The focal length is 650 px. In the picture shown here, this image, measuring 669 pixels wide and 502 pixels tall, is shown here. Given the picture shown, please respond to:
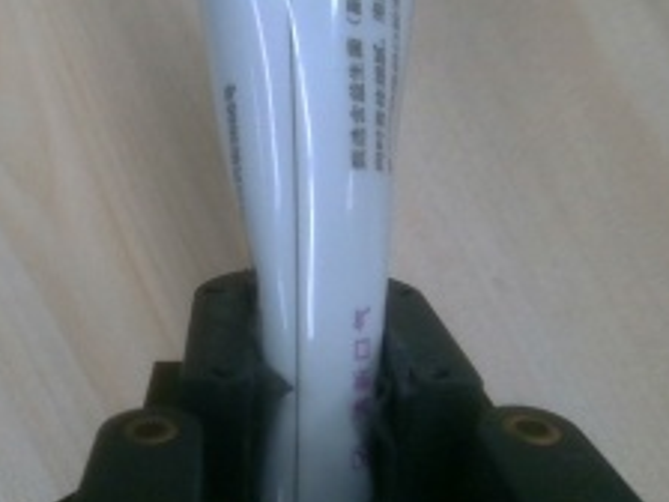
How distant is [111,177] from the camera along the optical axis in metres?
0.144

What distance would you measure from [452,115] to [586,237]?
4.2cm

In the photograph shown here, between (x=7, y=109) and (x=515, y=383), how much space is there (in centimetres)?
13.2

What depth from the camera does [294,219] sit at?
0.074 metres

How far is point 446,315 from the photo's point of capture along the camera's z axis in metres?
0.153

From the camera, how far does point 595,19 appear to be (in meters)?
0.164

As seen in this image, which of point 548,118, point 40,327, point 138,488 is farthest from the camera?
point 548,118

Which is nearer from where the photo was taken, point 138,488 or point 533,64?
point 138,488

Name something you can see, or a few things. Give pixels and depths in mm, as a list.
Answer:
- tube (306, 147): 73 mm

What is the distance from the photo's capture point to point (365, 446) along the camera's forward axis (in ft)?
0.265

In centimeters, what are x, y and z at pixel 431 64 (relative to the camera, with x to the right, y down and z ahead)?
(2.2, -4.3, 15.7)

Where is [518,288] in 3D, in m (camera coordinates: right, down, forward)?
(0.041, 0.009, 0.156)

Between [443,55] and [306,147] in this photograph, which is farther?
[443,55]

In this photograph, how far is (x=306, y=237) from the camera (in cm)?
7.4

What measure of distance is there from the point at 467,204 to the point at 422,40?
0.130 ft

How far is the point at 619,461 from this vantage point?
0.156 metres

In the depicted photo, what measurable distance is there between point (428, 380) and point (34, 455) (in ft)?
0.344

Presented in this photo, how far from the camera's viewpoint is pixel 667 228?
0.162 m
